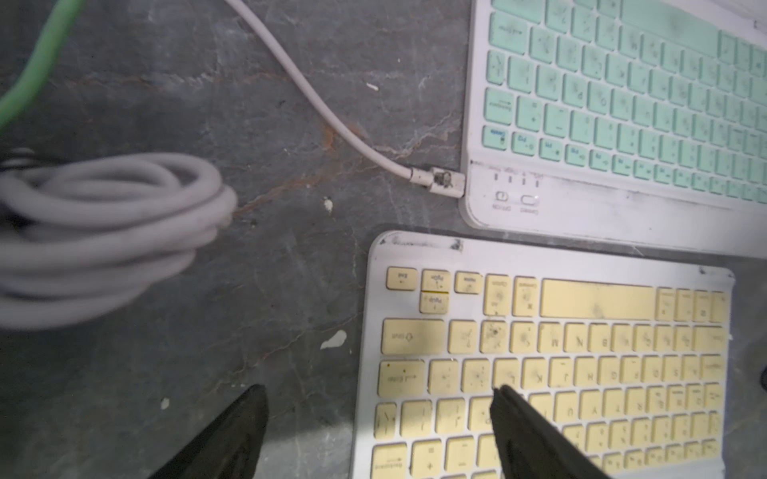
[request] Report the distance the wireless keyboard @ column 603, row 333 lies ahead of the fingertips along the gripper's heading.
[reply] Approx. 4.8 cm
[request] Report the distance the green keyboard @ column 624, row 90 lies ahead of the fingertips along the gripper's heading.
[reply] Approx. 10.8 cm
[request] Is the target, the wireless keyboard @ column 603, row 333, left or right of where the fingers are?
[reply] Right
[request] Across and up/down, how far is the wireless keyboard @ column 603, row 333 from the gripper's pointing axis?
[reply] Right 12.3 cm / down 2.1 cm
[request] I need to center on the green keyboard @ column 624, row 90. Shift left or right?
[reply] Right
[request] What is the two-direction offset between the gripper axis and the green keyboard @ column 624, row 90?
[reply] Right 13.8 cm / up 9.2 cm
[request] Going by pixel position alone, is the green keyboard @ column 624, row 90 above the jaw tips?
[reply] Yes
